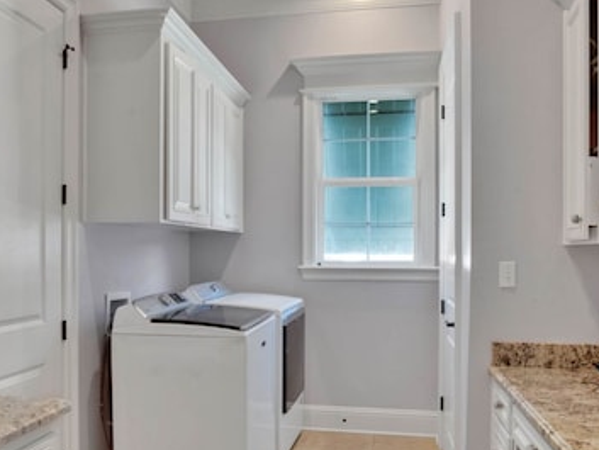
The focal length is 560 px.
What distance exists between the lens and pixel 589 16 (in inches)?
84.8

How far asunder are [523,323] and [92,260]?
79.2 inches

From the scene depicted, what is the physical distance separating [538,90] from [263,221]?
2.10 meters

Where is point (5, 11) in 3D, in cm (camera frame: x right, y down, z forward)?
(-112, -81, 215)

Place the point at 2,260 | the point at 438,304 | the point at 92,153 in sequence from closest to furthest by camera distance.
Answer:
the point at 2,260
the point at 92,153
the point at 438,304

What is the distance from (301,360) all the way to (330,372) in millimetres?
261

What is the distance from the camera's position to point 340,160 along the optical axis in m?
4.06

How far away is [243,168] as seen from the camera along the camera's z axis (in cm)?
405

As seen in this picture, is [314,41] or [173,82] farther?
[314,41]

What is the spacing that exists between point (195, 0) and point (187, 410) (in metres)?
2.98

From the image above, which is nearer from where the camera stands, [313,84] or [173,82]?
[173,82]

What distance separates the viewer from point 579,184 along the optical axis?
2.18 m

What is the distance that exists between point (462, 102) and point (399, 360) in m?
1.89

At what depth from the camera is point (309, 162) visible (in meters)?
3.99

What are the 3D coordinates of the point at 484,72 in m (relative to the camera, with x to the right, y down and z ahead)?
(0.80, -0.66, 2.50)

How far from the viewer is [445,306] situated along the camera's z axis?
3282 mm

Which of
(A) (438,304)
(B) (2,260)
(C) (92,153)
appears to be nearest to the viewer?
(B) (2,260)

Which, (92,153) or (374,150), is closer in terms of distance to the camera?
(92,153)

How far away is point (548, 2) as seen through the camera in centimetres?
247

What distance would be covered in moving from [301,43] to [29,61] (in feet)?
7.11

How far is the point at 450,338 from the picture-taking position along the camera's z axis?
3.06m

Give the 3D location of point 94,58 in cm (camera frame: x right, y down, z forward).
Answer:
(-98, -79, 268)

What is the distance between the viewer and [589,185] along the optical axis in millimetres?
2066
